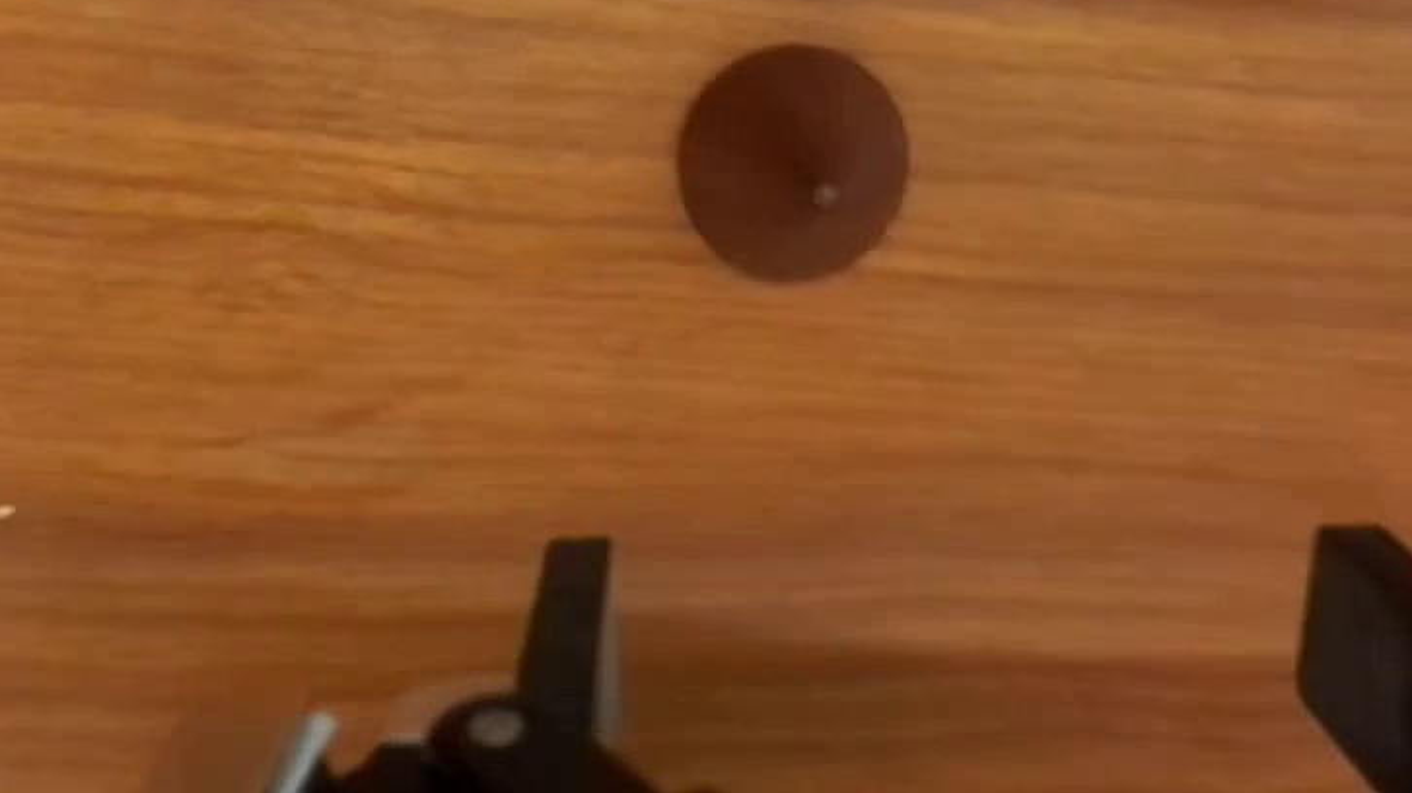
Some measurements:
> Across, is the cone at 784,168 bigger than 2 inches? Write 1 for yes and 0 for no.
0
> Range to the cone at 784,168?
9.4 inches.
